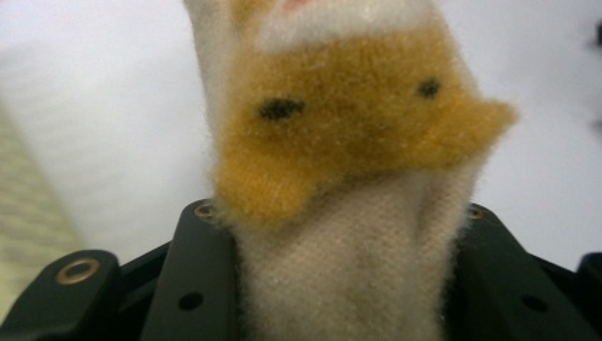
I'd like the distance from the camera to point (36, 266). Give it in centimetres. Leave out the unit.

13.8

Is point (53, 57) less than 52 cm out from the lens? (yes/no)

Yes

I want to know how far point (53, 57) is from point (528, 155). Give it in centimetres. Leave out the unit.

36.4

